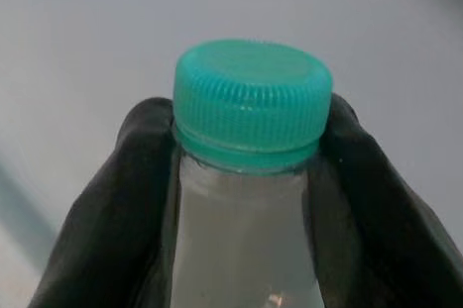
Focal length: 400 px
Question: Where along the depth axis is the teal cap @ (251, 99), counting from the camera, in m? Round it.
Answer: 0.07 meters

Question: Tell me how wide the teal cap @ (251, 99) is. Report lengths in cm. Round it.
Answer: 3 centimeters

